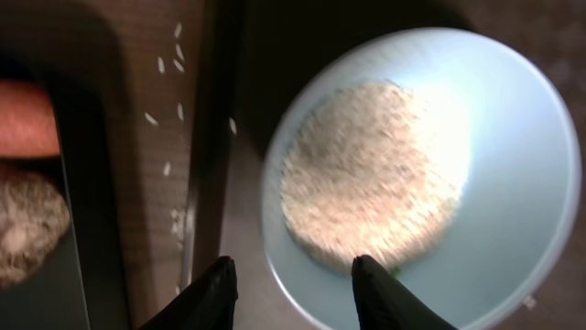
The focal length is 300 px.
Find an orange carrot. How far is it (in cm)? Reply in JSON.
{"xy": [23, 120], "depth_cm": 10.2}
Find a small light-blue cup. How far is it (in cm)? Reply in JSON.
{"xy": [513, 184], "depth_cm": 12.4}
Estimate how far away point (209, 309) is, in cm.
6.8
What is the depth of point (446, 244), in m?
0.144
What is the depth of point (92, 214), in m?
0.119
